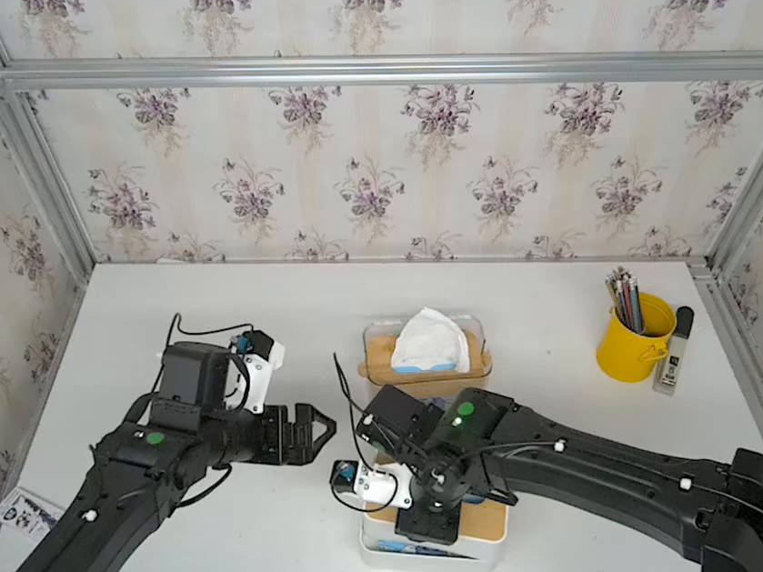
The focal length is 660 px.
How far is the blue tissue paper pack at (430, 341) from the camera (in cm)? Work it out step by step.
Real span ≈ 10.4 cm
Endpoints: (395, 341), (466, 341)
Span in pixels = 466 − 395 = 71 px
Depth = focal length × real span / span in pixels = 660 × 10.4 / 71 = 96.7 cm
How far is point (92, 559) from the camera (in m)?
0.48
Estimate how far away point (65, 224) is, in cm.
115.7
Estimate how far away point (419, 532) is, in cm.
71.9
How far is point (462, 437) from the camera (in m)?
0.58
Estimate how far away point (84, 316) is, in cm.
114.7
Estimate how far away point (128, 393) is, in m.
0.64
